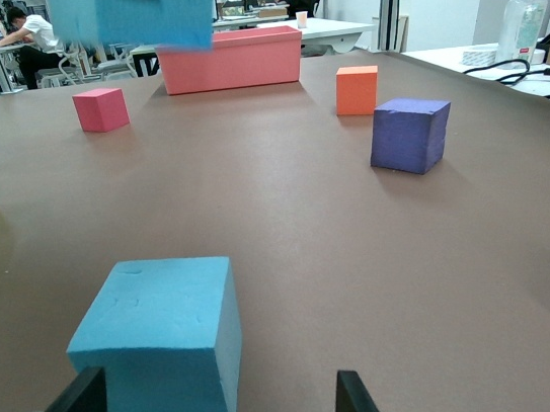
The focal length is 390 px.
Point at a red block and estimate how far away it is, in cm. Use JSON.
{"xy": [100, 107], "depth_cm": 66.2}
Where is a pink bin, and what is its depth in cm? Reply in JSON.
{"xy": [258, 56], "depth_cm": 85.5}
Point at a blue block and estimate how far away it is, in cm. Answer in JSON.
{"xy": [161, 329], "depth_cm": 15.6}
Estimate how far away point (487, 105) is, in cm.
60.4
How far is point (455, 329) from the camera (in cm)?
22.1
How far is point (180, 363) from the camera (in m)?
0.151
